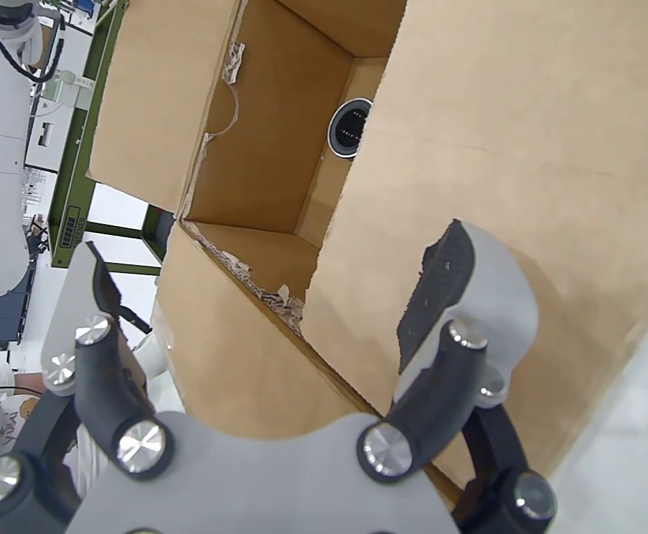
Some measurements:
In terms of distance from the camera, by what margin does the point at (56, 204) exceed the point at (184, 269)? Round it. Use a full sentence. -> The point at (56, 204) is more remote from the camera than the point at (184, 269) by 19 inches.
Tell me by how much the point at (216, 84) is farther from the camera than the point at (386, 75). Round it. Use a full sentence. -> Seen from the camera, the point at (216, 84) lies further off than the point at (386, 75) by about 5 inches.
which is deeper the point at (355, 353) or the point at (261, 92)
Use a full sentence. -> Checking the point at (355, 353) against the point at (261, 92), the farther from the camera turns out to be the point at (261, 92).
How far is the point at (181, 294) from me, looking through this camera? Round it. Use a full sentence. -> From the viewpoint of this photo, the point at (181, 294) is 11 inches away.
